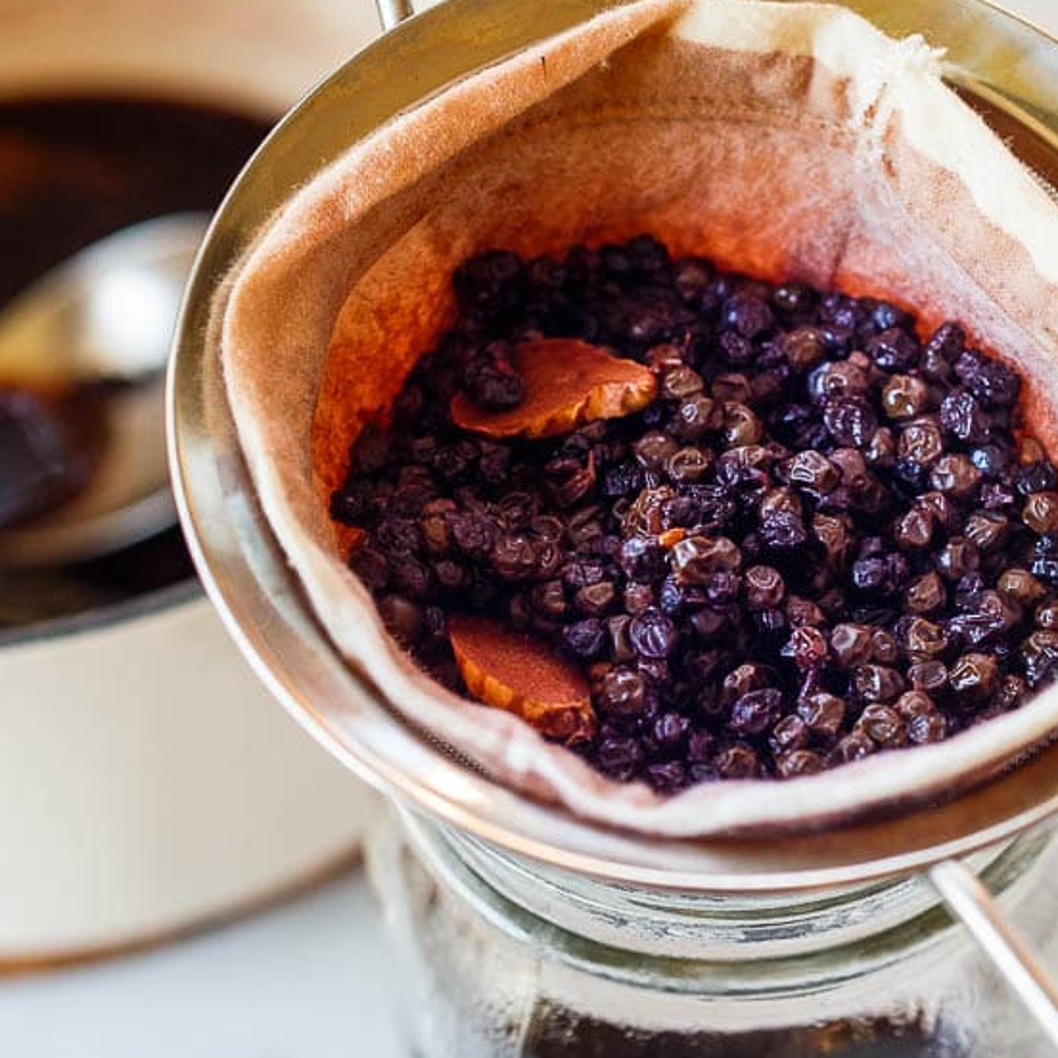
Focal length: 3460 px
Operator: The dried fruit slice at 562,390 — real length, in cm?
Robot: About 2.7 centimeters
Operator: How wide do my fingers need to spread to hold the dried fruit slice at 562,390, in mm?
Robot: About 12 millimeters
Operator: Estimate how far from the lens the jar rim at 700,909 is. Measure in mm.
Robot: About 435 millimeters
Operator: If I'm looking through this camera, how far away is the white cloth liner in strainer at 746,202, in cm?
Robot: About 46.8 centimeters
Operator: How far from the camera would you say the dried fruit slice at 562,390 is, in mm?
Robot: About 450 millimeters
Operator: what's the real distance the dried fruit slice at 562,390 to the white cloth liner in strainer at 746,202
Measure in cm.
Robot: About 4.0 centimeters
